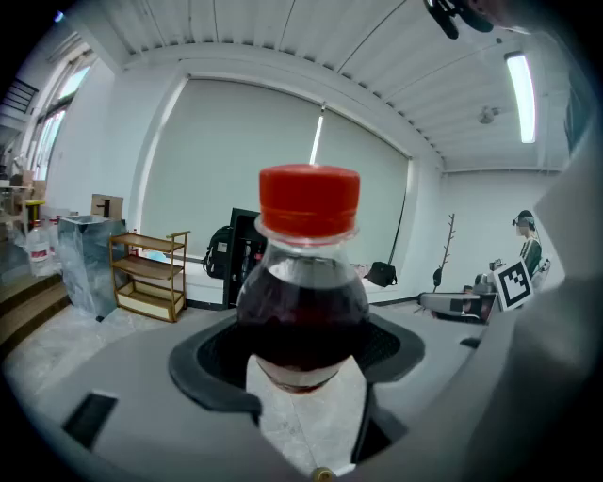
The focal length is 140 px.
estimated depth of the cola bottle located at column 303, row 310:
7 cm
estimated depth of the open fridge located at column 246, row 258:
103 cm
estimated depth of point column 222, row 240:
120 cm
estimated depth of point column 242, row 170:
133 cm
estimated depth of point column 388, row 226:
211 cm
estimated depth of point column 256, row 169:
137 cm
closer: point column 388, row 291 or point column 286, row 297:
point column 286, row 297
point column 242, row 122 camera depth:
121 cm
